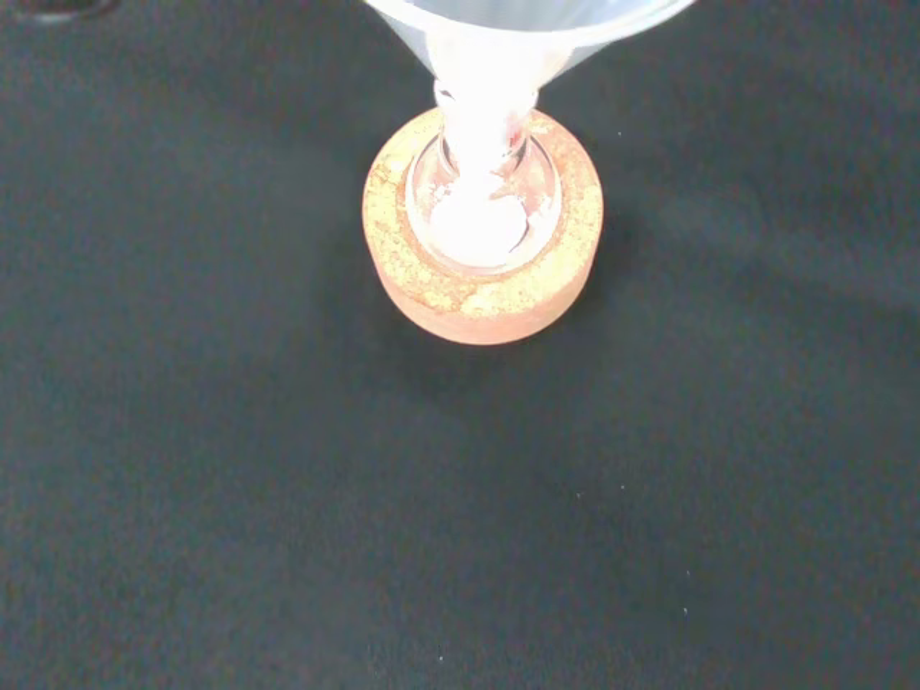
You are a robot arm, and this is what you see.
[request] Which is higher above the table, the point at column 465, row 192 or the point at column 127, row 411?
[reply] the point at column 465, row 192
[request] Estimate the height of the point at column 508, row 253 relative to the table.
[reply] 1.4 inches
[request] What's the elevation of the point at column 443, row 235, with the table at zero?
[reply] 1.6 inches
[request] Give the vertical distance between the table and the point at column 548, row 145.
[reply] 1.4 inches
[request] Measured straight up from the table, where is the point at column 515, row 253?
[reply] 1.4 inches
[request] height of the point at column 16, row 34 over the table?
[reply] 0.0 inches
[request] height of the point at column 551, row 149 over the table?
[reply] 1.4 inches
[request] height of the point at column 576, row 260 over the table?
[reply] 1.2 inches
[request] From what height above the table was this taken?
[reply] 11.3 inches
